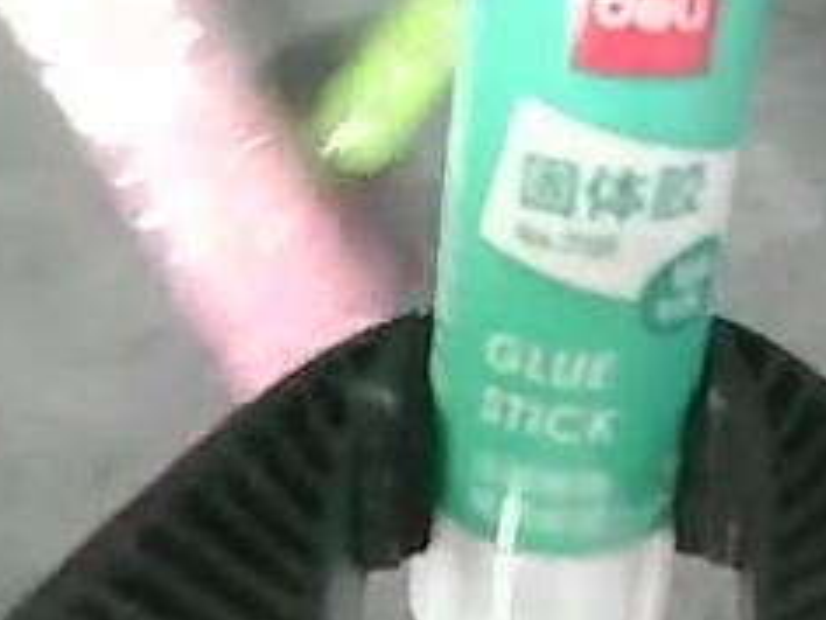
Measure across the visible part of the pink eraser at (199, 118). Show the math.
Real size ≈ 1.8 cm
Edges: (107, 175), (256, 84)
Apparent size = √((256 - 107)² + (175 - 84)²) = 175 px
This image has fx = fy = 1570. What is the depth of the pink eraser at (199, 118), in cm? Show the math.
Distance from the camera = focal length × real size / apparent size = 1570 × 1.8 / 175 = 16.1 cm
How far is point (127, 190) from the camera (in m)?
0.18
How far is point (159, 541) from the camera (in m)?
0.10
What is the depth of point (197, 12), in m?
0.16
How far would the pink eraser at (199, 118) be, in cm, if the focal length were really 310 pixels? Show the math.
Distance from the camera = focal length × real size / apparent size = 310 × 1.8 / 175 = 3.2 cm
